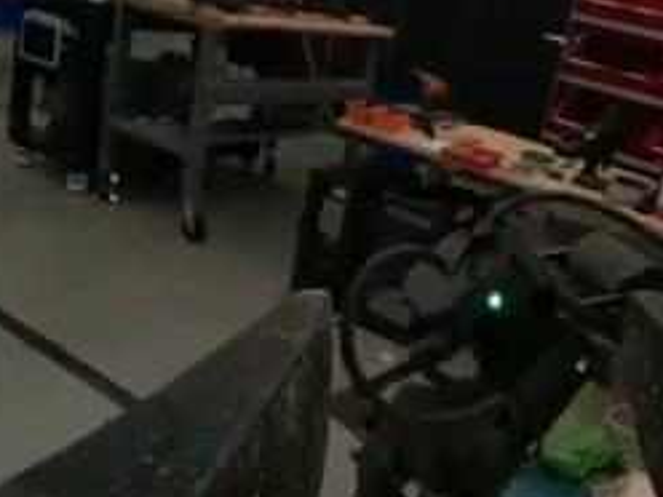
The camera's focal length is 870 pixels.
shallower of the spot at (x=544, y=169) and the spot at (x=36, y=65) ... The spot at (x=544, y=169)
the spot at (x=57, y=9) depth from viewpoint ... 3.90 m
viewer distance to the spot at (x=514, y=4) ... 4.38 m
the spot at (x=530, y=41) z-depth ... 4.36 m
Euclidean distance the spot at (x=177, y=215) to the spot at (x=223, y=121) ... 0.47 m
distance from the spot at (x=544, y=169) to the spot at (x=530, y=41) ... 1.49 m
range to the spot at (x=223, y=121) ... 3.99 m
